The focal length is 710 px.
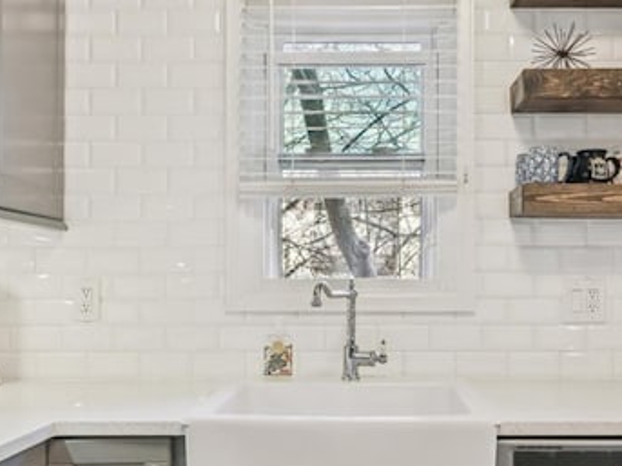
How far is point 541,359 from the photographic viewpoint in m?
2.16

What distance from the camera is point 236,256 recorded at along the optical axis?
2237 mm

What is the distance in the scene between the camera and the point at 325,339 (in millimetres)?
2204

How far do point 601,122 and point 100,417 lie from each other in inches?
66.8

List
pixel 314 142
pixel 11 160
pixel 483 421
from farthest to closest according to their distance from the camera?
1. pixel 314 142
2. pixel 11 160
3. pixel 483 421

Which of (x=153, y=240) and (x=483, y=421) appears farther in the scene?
(x=153, y=240)

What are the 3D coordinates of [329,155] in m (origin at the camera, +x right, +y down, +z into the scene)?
(0.06, -0.24, 2.24)

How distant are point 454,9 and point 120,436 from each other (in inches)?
62.5

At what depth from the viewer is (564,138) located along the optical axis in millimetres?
2214

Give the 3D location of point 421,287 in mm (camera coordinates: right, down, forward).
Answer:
(352, 174, 2232)

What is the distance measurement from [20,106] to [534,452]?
1.59 m

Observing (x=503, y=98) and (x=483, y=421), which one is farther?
(x=503, y=98)

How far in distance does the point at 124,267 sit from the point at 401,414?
972mm

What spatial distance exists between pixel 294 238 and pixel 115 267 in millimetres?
572

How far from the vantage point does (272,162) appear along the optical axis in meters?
2.23

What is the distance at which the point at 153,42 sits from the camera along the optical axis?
2.29 m

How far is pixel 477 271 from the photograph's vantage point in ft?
7.22

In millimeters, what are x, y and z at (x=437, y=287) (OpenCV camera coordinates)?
(402, 173, 2222)

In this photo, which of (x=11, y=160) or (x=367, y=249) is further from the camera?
(x=367, y=249)

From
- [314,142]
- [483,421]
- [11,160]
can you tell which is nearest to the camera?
[483,421]

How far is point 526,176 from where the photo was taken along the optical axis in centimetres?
209

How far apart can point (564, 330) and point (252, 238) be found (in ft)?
3.35

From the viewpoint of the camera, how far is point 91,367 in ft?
7.31
